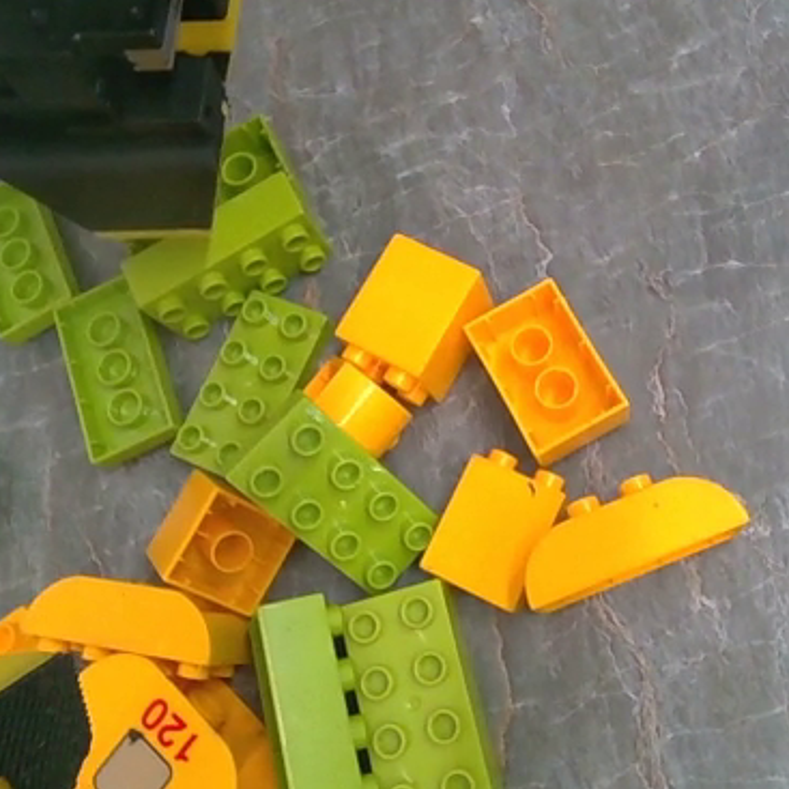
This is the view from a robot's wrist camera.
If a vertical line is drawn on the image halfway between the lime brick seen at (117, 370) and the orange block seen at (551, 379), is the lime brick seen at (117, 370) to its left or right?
left

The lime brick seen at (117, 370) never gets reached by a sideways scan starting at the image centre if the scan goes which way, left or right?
right

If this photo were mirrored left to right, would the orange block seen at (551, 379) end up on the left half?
yes

